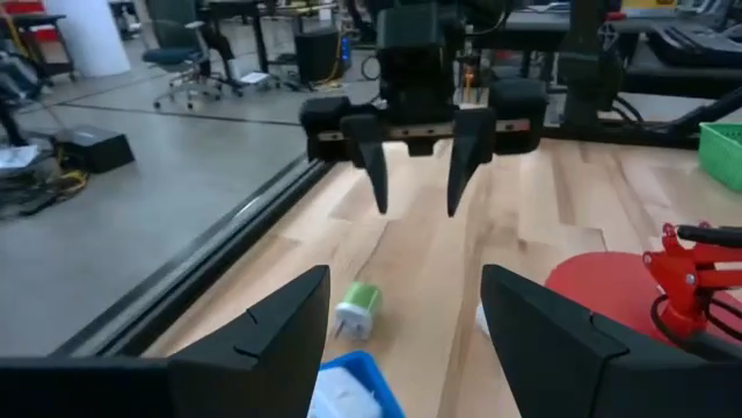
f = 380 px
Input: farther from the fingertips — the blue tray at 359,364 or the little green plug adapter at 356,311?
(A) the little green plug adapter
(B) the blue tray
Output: (A) the little green plug adapter
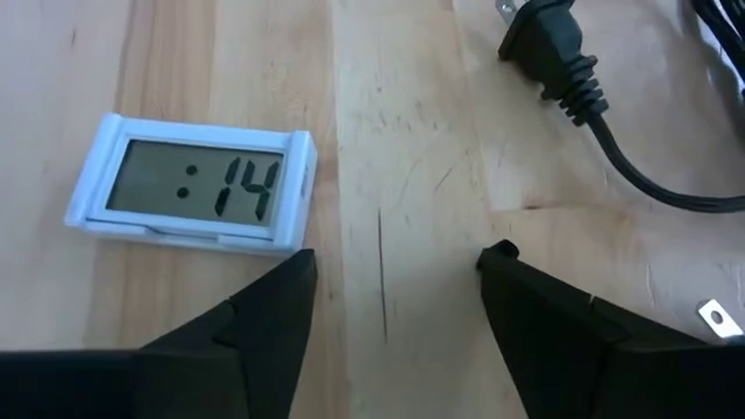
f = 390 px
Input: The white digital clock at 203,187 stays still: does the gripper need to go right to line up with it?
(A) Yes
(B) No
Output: (B) No
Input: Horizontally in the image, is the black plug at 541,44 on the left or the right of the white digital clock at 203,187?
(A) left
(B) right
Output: (B) right
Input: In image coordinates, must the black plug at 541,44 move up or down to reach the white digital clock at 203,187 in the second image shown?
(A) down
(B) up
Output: (A) down
